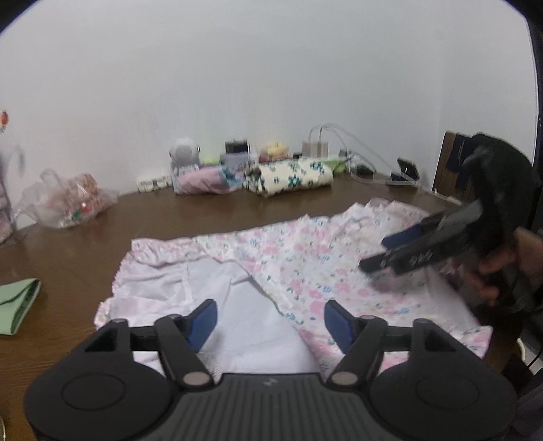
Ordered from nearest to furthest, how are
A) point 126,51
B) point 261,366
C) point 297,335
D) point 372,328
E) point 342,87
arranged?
point 372,328 < point 261,366 < point 297,335 < point 126,51 < point 342,87

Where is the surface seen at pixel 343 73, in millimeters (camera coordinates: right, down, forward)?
(257, -625, 746)

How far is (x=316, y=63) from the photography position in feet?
2.289

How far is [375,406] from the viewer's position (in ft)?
0.157

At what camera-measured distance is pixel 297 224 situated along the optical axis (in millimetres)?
368

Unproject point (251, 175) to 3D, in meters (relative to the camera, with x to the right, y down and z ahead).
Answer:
(-0.048, -0.157, 0.562)

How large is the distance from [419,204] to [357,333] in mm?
519

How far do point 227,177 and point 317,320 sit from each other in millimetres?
430

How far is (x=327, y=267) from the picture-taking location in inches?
12.01

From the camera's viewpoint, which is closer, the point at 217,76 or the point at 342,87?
the point at 217,76

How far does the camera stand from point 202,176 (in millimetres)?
545

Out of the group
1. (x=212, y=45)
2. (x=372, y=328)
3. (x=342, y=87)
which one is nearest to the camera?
(x=372, y=328)

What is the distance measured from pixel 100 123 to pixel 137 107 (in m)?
0.120

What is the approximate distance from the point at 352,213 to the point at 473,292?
0.718 ft

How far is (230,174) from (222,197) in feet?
0.216

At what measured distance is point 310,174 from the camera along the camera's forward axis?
0.554 meters

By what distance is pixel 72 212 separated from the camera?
460 mm

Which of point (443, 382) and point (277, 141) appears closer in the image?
point (443, 382)

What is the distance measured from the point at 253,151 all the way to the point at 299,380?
68.9 centimetres

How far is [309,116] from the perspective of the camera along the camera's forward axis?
2.570 feet

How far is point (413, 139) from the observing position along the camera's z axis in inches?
39.61

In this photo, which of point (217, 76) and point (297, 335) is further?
point (217, 76)

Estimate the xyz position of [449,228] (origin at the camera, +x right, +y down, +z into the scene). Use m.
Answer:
(0.177, -0.016, 0.209)
